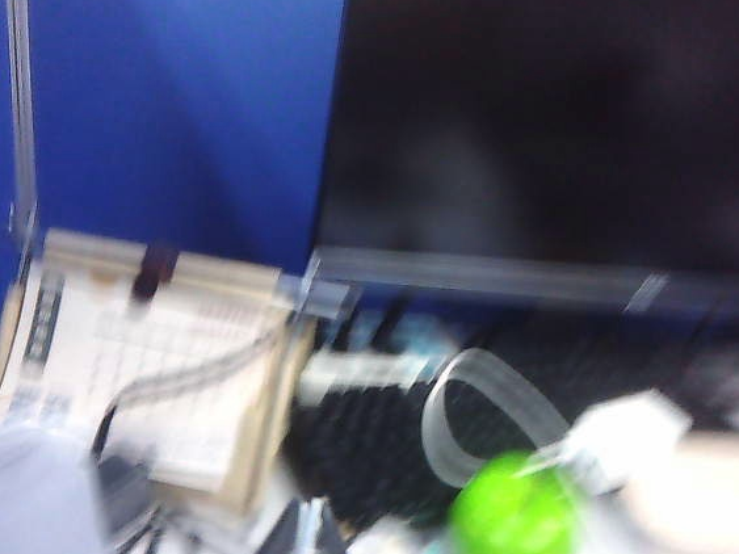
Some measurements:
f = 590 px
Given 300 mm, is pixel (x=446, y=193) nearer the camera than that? Nope.
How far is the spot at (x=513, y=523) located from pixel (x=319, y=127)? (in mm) 376
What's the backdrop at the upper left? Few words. A plain blue panel
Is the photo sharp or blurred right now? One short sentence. The photo is blurred.
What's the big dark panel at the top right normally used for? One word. Viewing
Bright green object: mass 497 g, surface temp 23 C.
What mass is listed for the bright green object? Its listed mass is 497 g.
